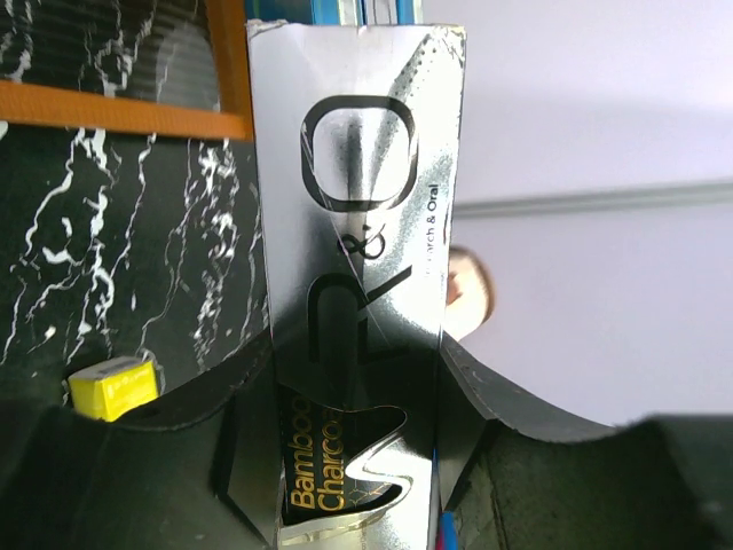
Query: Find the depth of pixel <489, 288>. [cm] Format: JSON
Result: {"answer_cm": 81.2}
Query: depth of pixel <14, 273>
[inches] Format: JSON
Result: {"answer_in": 10.2}
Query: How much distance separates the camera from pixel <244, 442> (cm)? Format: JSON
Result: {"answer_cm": 8.0}
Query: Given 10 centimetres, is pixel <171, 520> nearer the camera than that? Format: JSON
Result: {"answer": true}
